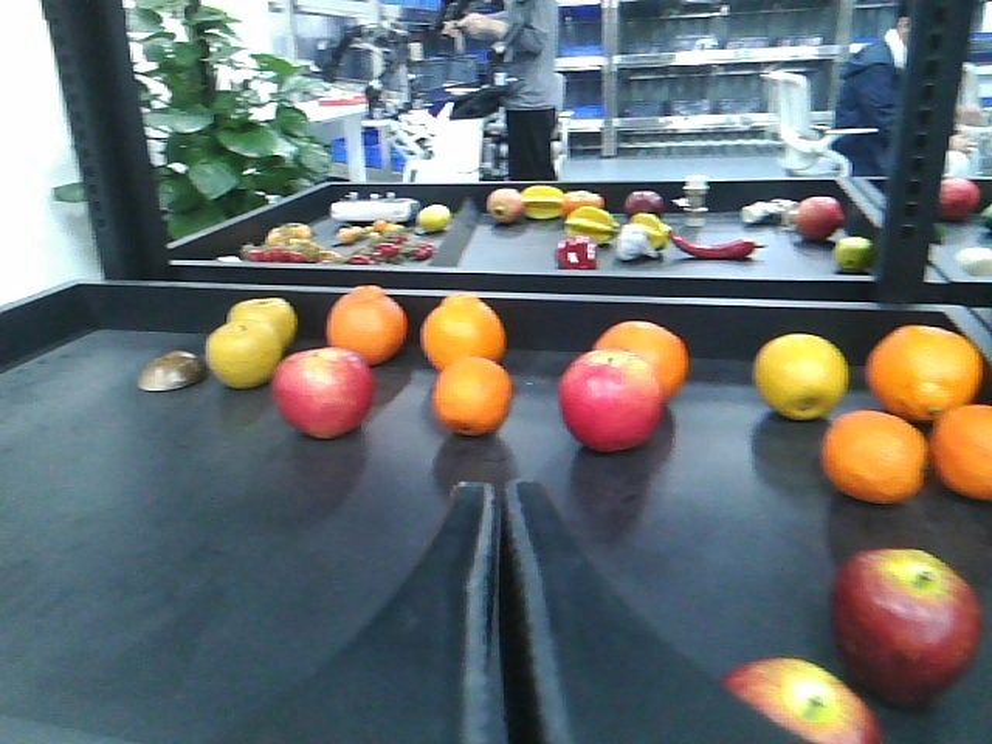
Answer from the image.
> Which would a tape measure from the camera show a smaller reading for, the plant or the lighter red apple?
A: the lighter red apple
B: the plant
A
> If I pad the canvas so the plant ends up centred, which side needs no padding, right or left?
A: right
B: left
A
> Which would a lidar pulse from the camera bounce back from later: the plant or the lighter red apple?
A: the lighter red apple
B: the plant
B
